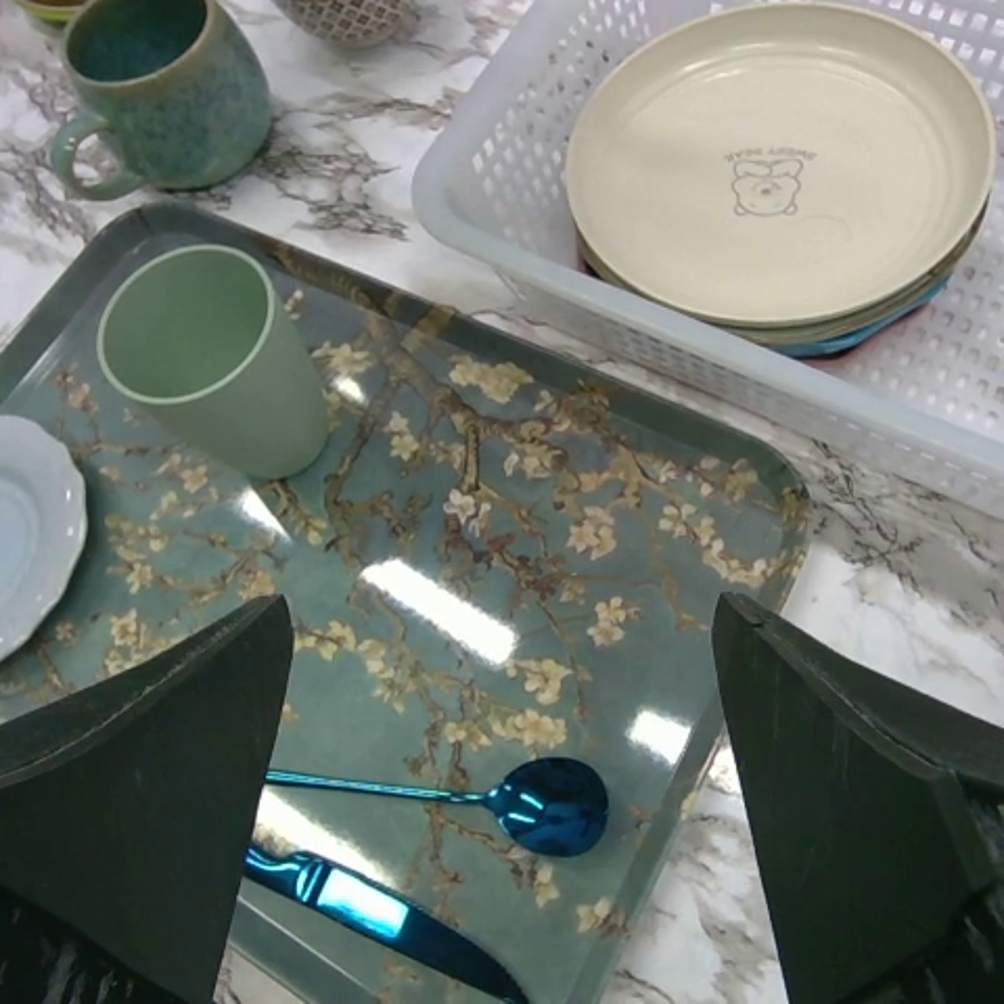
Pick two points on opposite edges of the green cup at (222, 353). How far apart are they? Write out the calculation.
Physical size ≈ 11.0 cm
Endpoints: (128, 279), (324, 433)
Size in pixels = √((324 - 128)² + (433 - 279)²) = 249 px
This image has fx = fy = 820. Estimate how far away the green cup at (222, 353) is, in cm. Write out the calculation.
Depth = focal length · physical size / size in pixels = 820 · 11.0 / 249 = 36.2 cm
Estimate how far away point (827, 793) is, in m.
0.092
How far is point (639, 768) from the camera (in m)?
0.357
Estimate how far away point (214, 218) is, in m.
0.491
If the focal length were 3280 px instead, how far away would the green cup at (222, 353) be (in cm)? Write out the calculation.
Depth = focal length · physical size / size in pixels = 3280 · 11.0 / 249 = 144.9 cm
